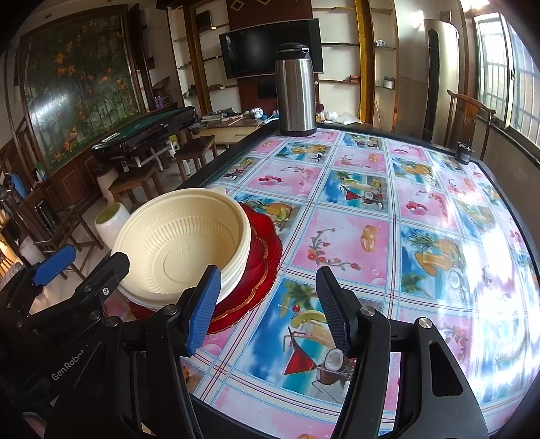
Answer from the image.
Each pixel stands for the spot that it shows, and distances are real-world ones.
Query: Determine the distance from the point at 219,86 to the point at 283,371.
Result: 3.07m.
Query: Given the point at 283,371 and the point at 335,72, return the one farther from the camera.
Result: The point at 335,72.
Query: the point at 246,62 further from lens than the point at 194,237
Result: Yes.
Query: How far do you reckon the point at 335,72 is from the point at 246,62?
Result: 1.06m.
Query: What's the distance between the point at 149,294 and the point at 194,237?
Result: 0.11m.
Query: Distance to the point at 219,86 exceeds distance to the point at 149,294 by how much?
Result: 2.26m.
